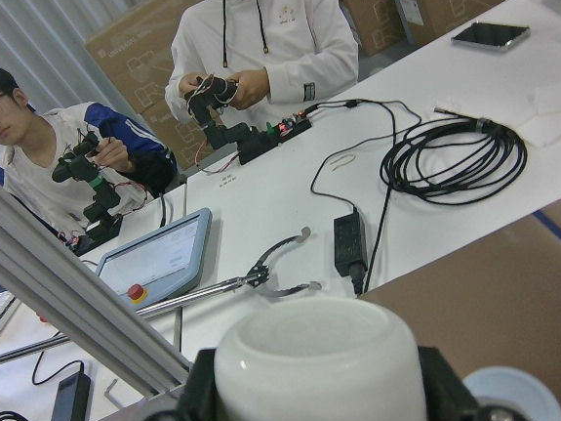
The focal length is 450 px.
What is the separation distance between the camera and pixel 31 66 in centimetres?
297.7

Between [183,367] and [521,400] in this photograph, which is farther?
[183,367]

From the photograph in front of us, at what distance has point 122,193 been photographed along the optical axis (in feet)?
3.916

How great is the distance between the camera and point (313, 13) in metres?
1.324

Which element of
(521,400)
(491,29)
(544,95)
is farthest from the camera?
(491,29)

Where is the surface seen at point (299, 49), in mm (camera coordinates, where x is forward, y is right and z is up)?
(1312, 54, 467)

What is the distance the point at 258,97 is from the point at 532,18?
0.670 metres

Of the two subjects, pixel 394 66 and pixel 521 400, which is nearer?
pixel 521 400

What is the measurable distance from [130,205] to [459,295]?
93.9cm

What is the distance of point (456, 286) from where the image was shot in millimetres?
502

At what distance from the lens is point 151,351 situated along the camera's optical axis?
1.688ft

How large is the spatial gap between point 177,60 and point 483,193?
42.61 inches

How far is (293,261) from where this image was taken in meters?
0.772

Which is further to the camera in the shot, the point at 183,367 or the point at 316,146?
the point at 316,146

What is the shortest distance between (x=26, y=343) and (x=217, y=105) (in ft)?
2.217

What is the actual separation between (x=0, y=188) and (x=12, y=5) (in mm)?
3027

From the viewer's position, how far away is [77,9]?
2.851m

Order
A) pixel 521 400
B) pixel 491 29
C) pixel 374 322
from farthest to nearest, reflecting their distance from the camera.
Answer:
1. pixel 491 29
2. pixel 521 400
3. pixel 374 322

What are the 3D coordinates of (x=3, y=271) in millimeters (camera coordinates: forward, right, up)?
(422, -257, -56)

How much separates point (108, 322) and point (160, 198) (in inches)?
28.32

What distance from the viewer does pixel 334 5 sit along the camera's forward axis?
1338 millimetres

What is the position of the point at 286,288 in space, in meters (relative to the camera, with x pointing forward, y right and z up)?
(0.731, 0.009, -0.125)

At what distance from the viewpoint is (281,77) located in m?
1.233
